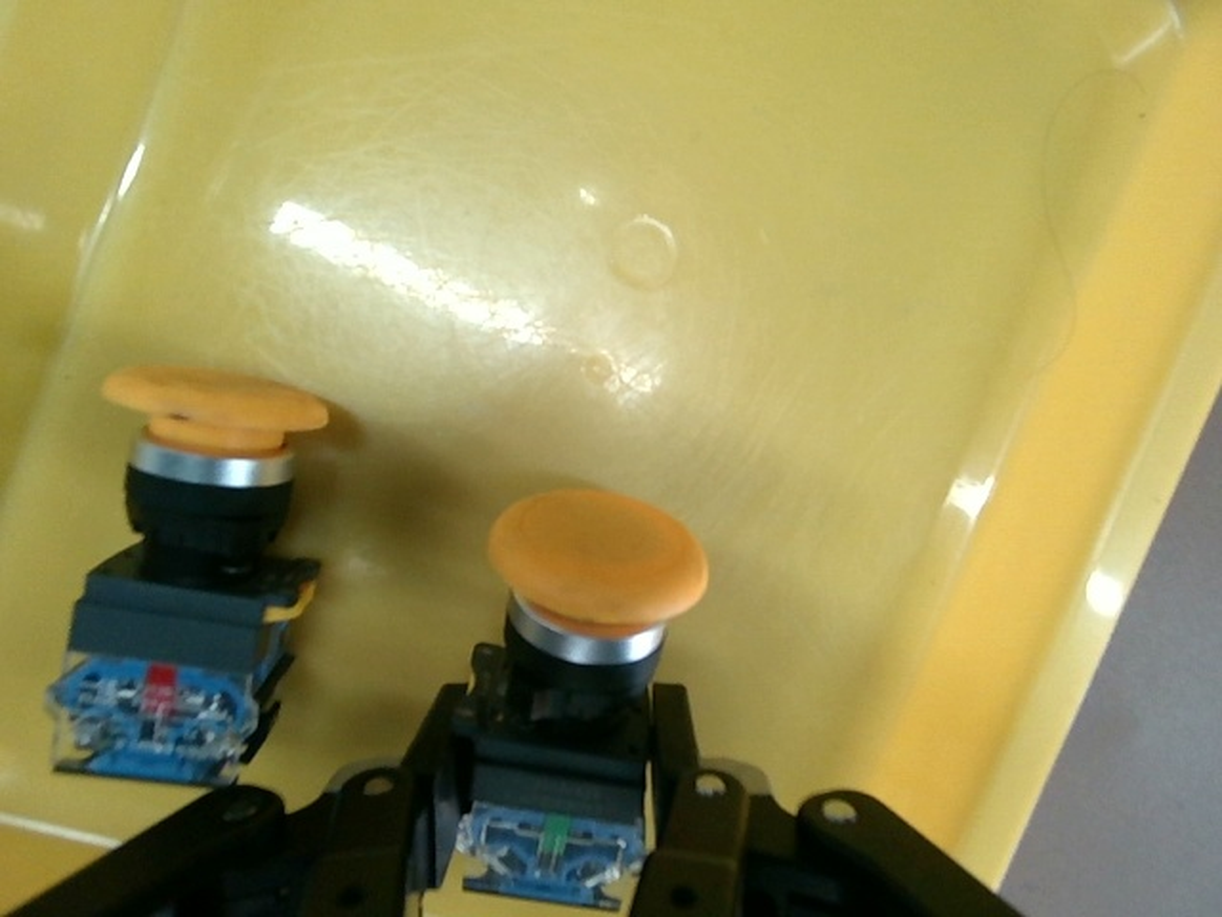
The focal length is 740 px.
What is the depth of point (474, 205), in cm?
16.4
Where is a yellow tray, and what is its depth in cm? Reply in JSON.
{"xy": [842, 281], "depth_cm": 18.0}
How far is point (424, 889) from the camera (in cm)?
12.5
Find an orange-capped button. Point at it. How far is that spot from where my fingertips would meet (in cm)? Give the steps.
Where the fingertips would meet: pixel (567, 730), depth ≈ 16.4 cm
Orange-capped button: pixel (600, 562), depth ≈ 12.7 cm
Forward = object depth − fingertip depth = 12.7 − 16.4 = -3.7 cm
Right of the fingertips ≈ 0.8 cm
Down from the fingertips ≈ -4.2 cm
Straight-line distance = √(forward² + right² + down²) = √((-3.7)² + 0.8² + (-4.2)²) = 5.7 cm
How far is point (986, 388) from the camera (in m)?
0.190
